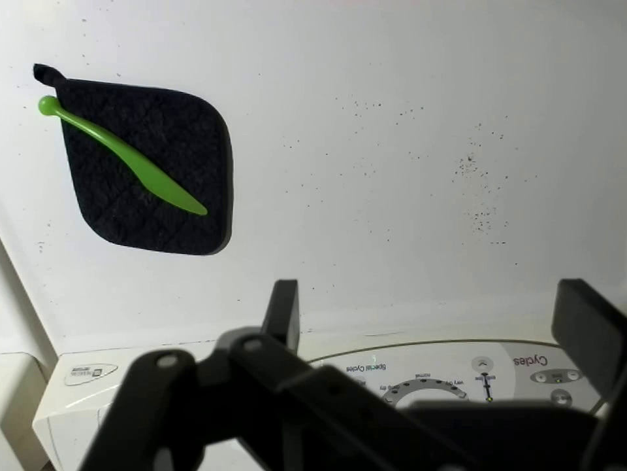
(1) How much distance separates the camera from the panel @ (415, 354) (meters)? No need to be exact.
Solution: about 0.49 m
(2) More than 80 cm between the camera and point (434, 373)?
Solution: no
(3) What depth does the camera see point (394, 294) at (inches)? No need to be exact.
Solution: about 20 in
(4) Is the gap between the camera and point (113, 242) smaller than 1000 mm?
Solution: yes
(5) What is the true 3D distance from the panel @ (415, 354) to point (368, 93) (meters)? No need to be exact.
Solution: about 0.27 m
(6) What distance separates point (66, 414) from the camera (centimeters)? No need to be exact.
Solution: about 55 cm
